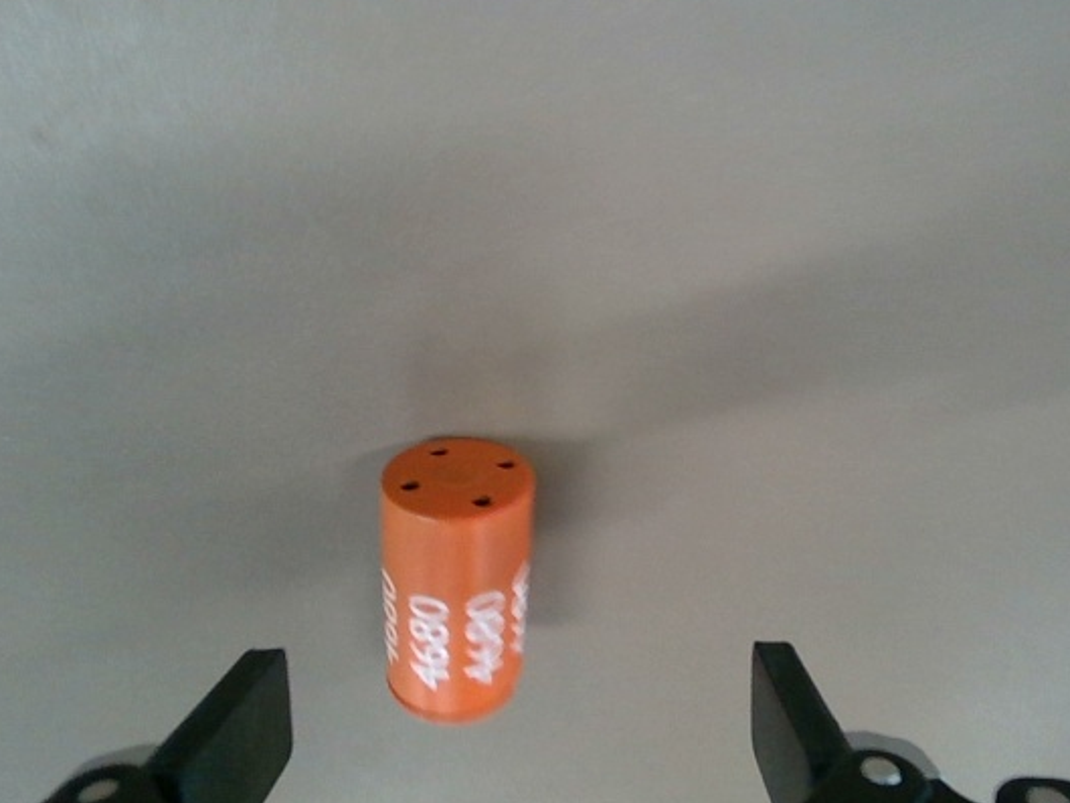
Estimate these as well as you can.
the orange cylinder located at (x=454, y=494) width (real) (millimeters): 43
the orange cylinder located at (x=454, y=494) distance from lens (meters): 0.225
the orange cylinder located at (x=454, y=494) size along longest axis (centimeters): 8.9
